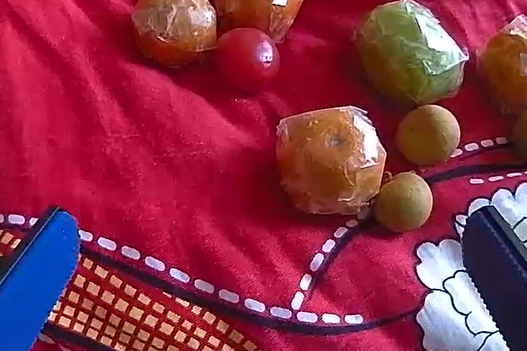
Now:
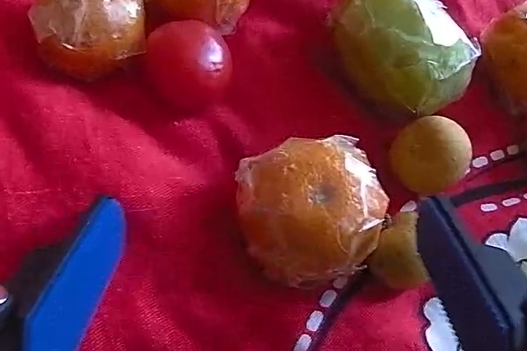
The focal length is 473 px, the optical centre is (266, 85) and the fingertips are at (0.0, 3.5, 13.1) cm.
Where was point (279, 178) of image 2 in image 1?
[305, 128]
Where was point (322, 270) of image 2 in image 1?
[334, 198]
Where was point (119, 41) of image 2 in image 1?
[198, 37]
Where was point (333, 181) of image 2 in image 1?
[344, 133]
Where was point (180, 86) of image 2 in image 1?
[240, 74]
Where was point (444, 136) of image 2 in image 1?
[437, 119]
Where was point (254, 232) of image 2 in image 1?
[286, 168]
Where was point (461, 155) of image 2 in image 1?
[449, 134]
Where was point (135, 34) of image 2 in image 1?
[210, 34]
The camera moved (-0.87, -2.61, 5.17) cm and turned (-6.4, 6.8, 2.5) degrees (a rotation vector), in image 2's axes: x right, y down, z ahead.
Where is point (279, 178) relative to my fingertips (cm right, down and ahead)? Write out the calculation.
Same point in image 1: (305, 128)
Lens distortion: small
Corrected for the turn = (305, 128) rotated by (6.4, -6.8, -2.5) degrees = (249, 74)
Disparity in y = 74 − 178 = -104 px
Pixels from centre = 74 − 85 = -11 px
Depth = (focal length × move down − pixels from centre × move ahead) / disparity = (473 × (-2.61) − (-11) × 5.17) / (-104) = (-1234.53 − (-56.87)) / (-104) = -1177.66 / (-104) = 11.3 cm
Right of the camera = (x − centre x) × depth / focal length = (279 − 266) × 11.3 / 473 = 0.3 cm
Down from the camera = (y − centre y) × depth / focal length = (178 − 85) × 11.3 / 473 = 2.2 cm
From the fingertips = (right, down, depth) − fingertips = (0.3, 2.2, 11.3) − (0.0, 3.5, 13.1) = (0.3, -1.3, -1.8) cm
Would closing now pinch that exact spot? maybe
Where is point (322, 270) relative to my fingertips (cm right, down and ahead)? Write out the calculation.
Same point in image 1: (334, 198)
Lens distortion: large, but it mostly cancels out here
Corrected for the turn = (334, 198) rotated by (6.4, -6.8, -2.5) degrees = (280, 141)
Disparity in y = 141 − 270 = -129 px
Pixels from centre = 141 − 85 = 56 px
Depth = (focal length × move down − pixels from centre × move ahead) / disparity = (473 × (-2.61) − 56 × 5.17) / (-129) = (-1234.53 − 289.52) / (-129) = -1524.05 / (-129) = 11.8 cm
Right of the camera ≈ 1.5 cm
Down from the camera ≈ 4.9 cm
From the fingertips = (right, down, depth) − fingertips = (1.5, 4.9, 11.8) − (0.0, 3.5, 13.1) = (1.5, 1.4, -1.3) cm
Would closing now pinch that exact spot? maybe
